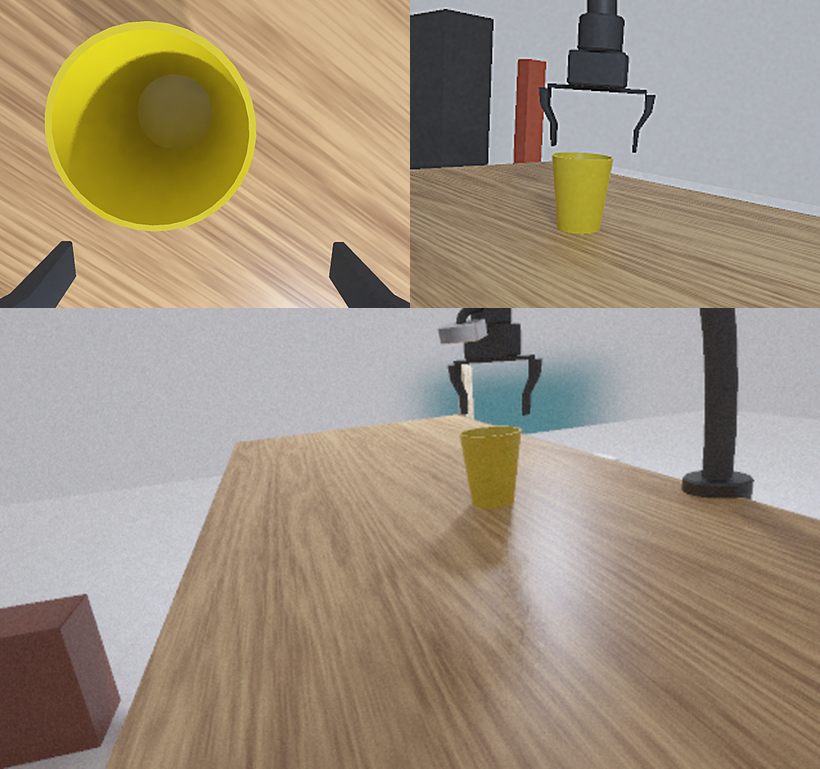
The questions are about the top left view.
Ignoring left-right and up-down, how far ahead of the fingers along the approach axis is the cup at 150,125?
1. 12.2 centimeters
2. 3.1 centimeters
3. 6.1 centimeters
1. 12.2 centimeters

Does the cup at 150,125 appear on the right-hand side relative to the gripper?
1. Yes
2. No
2. No

